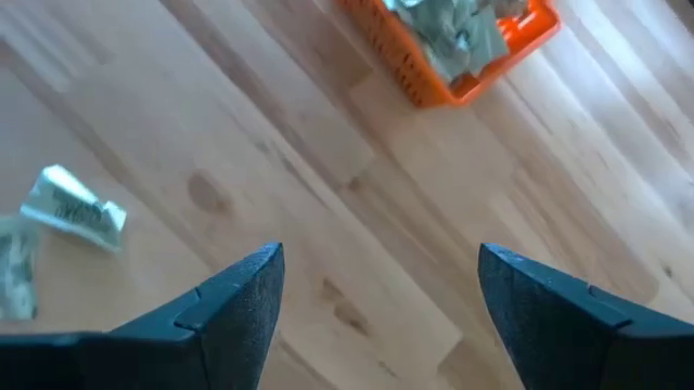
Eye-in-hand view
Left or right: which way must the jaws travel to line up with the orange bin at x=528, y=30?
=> right
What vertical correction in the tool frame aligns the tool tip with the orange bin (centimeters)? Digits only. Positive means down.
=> -7.9
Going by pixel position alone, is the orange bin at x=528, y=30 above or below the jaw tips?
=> above
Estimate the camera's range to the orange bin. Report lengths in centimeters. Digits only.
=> 24.7
